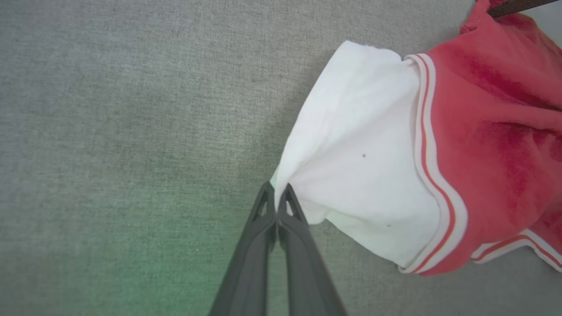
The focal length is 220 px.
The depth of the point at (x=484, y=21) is 165 mm.
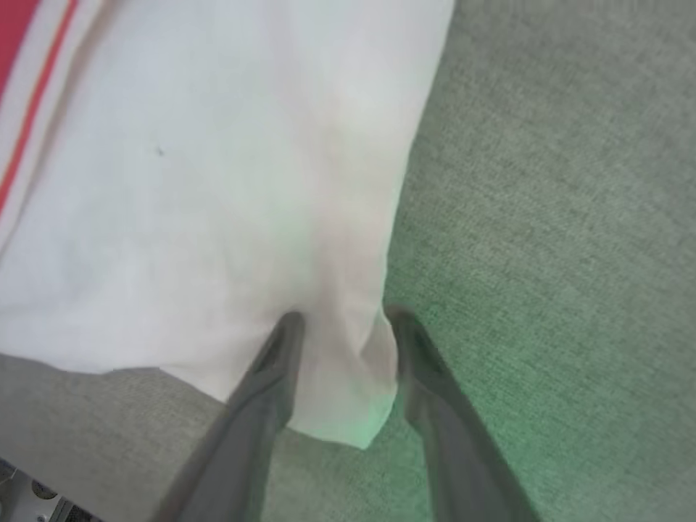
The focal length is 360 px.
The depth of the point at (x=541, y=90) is 87 mm.
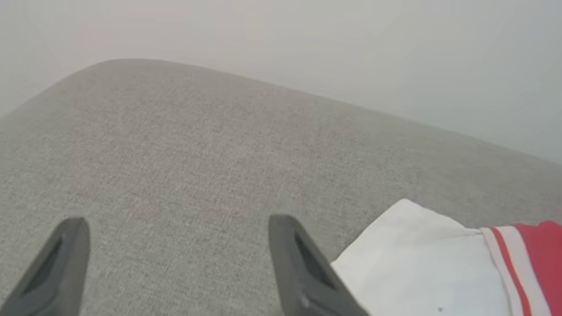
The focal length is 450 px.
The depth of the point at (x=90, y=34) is 634 mm.
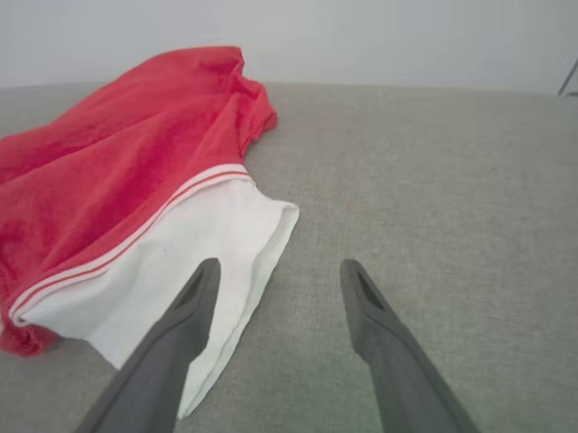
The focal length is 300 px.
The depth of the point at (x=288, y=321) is 168 mm.
